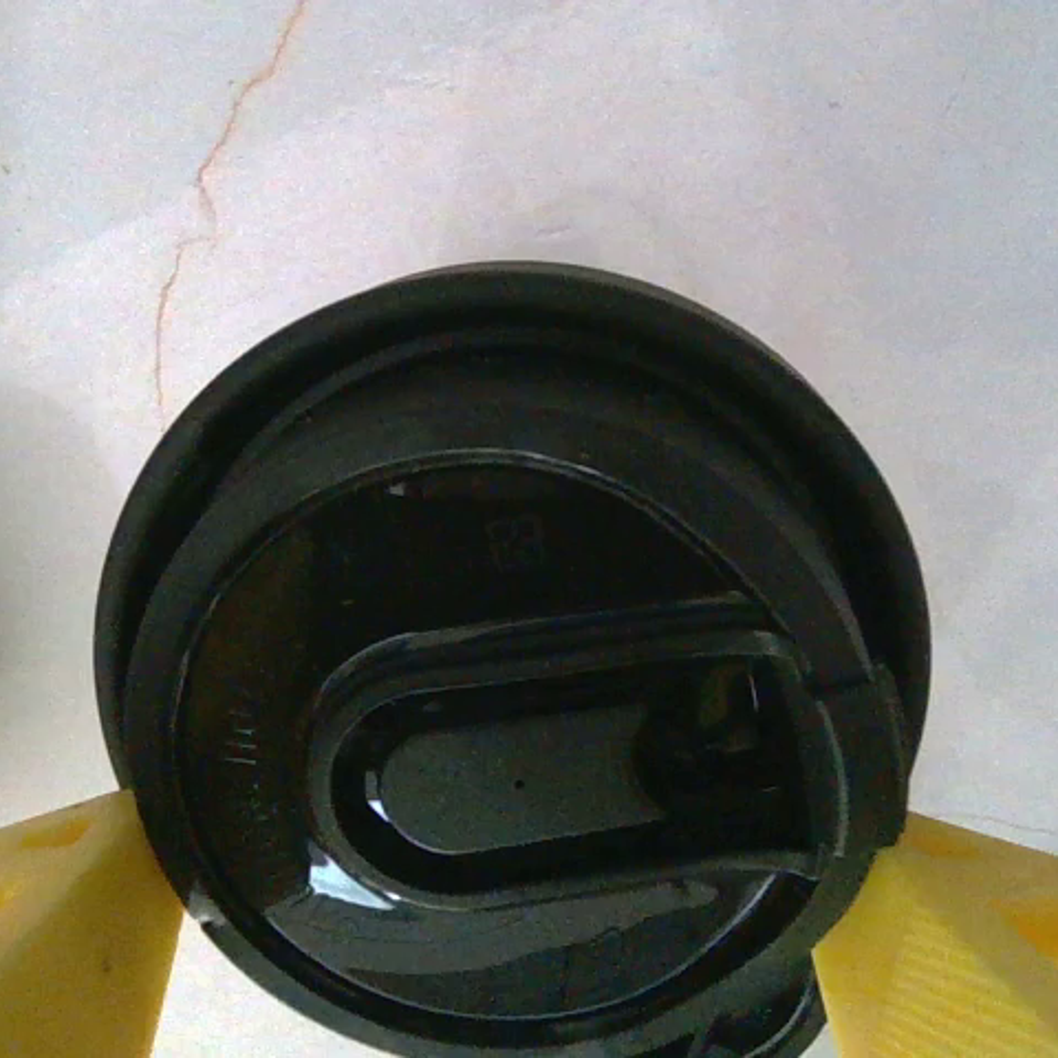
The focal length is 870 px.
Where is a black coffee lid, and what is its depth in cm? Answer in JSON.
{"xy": [516, 638], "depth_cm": 7.8}
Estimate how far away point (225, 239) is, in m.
0.188
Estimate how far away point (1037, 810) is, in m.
0.212
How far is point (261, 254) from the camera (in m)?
0.188
